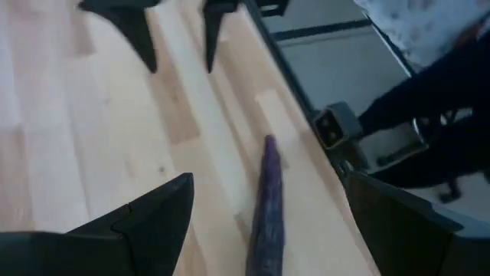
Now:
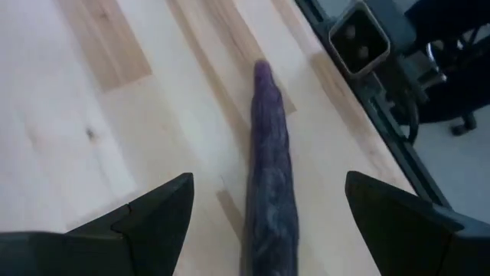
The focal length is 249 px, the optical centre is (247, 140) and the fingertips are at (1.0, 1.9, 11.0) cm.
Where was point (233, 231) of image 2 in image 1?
[243, 242]
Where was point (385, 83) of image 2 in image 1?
[346, 156]
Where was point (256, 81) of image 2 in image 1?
[265, 147]
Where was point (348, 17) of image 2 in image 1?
[324, 114]
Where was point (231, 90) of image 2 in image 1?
[249, 151]
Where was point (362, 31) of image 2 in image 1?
[332, 123]
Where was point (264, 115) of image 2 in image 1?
[268, 169]
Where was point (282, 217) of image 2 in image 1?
[274, 231]
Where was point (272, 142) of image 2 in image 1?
[272, 186]
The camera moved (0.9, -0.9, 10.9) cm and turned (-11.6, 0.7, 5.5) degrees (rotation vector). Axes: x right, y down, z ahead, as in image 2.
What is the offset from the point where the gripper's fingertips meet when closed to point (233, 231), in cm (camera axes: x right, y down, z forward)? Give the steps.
Match in image 1: (243, 242)
Lens distortion: small
Without the rotation = (243, 242) rotated by (11.6, -0.7, -5.5) degrees = (247, 187)
Disparity in y = 187 − 231 = -44 px
Pixels from centre = 187 − 140 = 47 px
Depth = (focal length × move down − pixels from centre × move ahead) ÷ disparity = (249 × (-0.9) − 47 × 10.9) ÷ (-44) = (-224.1 − 512.3) ÷ (-44) = -736.4 ÷ (-44) = 16.7 cm
Right of the camera = (x − centre x) × depth ÷ focal length = (233 − 247) × 16.7 ÷ 249 = -0.9 cm
Down from the camera = (y − centre y) × depth ÷ focal length = (231 − 140) × 16.7 ÷ 249 = 6.1 cm
From the fingertips = (right, down, depth) − fingertips = (-0.9, 6.1, 16.7) − (1.0, 1.9, 11.0) = (-1.9, 4.2, 5.7) cm
Would the fingertips close on that exact spot? no
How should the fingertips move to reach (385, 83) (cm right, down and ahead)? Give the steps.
Match in image 1: (346, 156)
Lens distortion: small
Without the rotation = (346, 156) rotated by (11.6, -0.7, -5.5) degrees = (342, 96)
Disparity in x = 342 − 385 = -43 px
Pixels from centre = 342 − 247 = 95 px
Depth = (focal length × move right − pixels from centre × move ahead) ÷ disparity = (249 × 0.9 − 95 × 10.9) ÷ (-43) = (224.1 − 1035.5) ÷ (-43) = -811.4 ÷ (-43) = 18.9 cm
Right of the camera ≈ 10.6 cm
Down from the camera ≈ -4.4 cm
From the fingertips = (right, down, depth) − fingertips = (10.6, -4.4, 18.9) − (1.0, 1.9, 11.0) = (9.6, -6.3, 7.9) cm
Would the fingertips close on that exact spot? no
